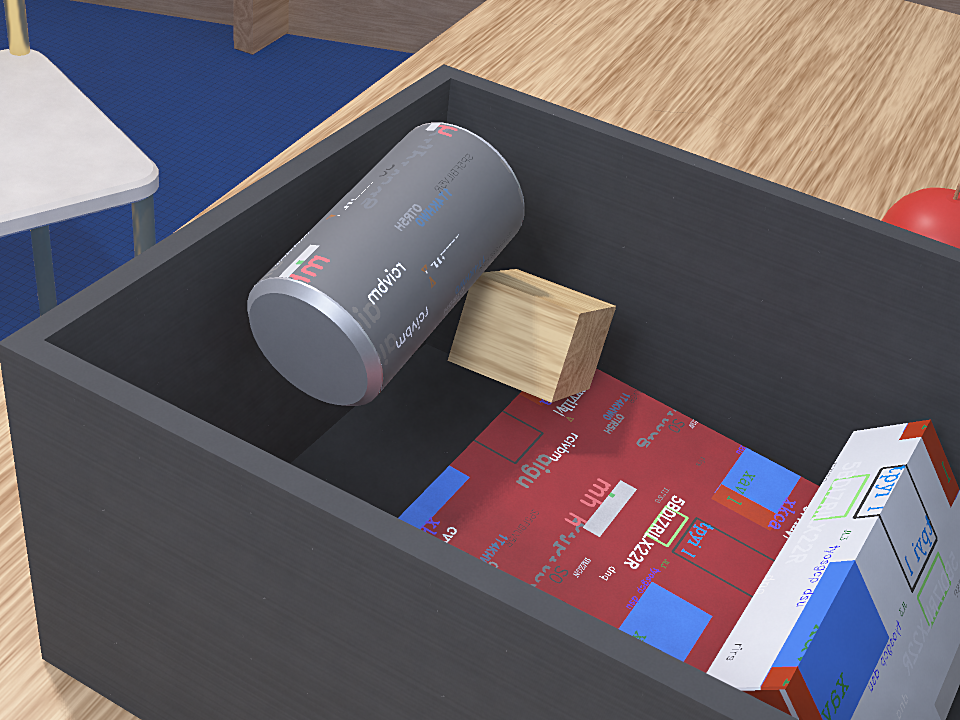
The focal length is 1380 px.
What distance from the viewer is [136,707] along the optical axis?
1.871ft

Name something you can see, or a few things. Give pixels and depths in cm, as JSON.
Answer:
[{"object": "block", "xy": [531, 334], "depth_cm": 61.3}]

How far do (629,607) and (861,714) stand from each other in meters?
0.098

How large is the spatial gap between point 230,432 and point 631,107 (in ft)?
1.770

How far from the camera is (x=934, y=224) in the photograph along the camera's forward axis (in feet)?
2.752

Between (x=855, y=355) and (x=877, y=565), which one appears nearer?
(x=877, y=565)

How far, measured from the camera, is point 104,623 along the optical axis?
550mm

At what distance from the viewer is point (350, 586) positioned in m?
0.452

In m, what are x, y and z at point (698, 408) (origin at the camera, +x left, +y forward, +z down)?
(-0.113, 0.714, 0.025)

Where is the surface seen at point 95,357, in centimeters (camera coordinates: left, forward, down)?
(14.6, 52.5, -0.1)

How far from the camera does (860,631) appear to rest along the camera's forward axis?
0.540 meters

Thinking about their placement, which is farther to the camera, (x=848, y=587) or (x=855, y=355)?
(x=855, y=355)

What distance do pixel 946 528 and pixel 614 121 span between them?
511 mm

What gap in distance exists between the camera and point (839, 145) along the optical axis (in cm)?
105.1

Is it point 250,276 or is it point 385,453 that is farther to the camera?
point 385,453

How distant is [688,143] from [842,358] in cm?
40.8

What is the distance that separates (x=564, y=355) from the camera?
608 millimetres

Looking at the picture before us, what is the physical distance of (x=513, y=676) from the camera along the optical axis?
0.431 meters
